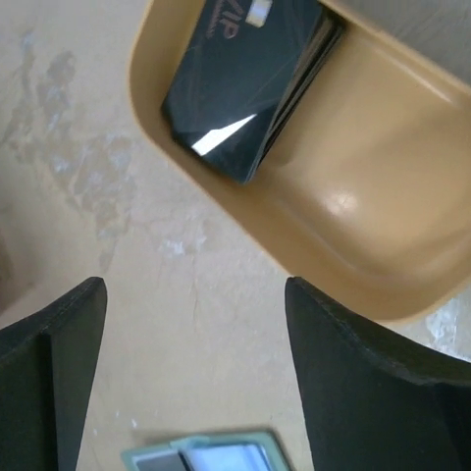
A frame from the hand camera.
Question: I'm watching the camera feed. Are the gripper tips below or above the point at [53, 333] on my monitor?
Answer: Above

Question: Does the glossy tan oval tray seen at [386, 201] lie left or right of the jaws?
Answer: Right

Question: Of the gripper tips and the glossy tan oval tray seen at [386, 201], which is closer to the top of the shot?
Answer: The glossy tan oval tray seen at [386, 201]

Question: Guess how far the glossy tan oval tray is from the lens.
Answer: 20.1 cm

